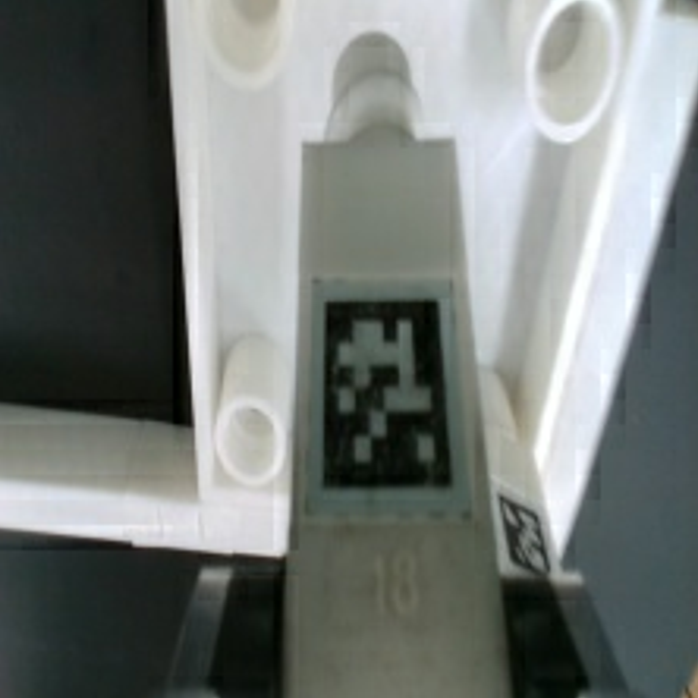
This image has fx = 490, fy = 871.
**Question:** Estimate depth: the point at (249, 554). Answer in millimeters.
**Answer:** 257 millimeters

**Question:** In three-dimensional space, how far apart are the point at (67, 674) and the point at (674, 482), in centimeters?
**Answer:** 39.7 centimeters

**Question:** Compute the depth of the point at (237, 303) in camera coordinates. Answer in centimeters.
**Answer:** 24.0 centimeters

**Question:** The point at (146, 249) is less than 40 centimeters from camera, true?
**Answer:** Yes

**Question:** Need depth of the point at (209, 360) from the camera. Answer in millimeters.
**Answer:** 224 millimeters

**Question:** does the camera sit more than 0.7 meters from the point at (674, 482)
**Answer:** No

